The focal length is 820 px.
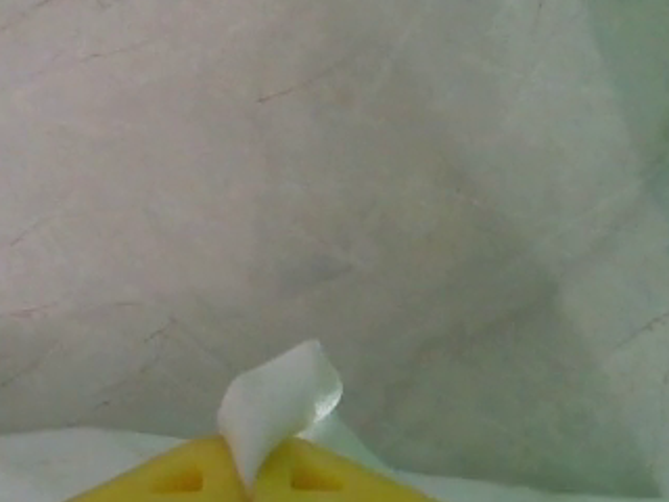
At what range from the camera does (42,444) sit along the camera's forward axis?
0.157m

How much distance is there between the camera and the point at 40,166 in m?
0.143

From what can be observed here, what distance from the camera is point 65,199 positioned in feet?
0.475

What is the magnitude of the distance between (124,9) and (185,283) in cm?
4.9

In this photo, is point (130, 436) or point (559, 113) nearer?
point (559, 113)

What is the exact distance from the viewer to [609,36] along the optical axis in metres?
0.130

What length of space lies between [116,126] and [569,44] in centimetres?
7.6

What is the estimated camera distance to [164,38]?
5.33 inches

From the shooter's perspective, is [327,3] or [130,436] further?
[130,436]

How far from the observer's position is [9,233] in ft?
0.484

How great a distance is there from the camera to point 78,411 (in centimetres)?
15.6

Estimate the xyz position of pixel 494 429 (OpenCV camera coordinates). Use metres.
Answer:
(0.027, 0.030, 0.149)

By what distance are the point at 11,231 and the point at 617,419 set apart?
0.365ft

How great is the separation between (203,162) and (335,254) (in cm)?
2.8

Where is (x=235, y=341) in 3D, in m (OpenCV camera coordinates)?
(-0.018, 0.016, 0.149)

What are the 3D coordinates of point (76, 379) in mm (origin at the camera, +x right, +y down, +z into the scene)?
(-49, 24, 154)

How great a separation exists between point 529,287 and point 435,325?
1.7 cm

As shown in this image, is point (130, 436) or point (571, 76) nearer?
point (571, 76)

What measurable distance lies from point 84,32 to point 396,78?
54 mm

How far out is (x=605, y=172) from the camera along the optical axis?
13.6 centimetres

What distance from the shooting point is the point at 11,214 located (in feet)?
0.480
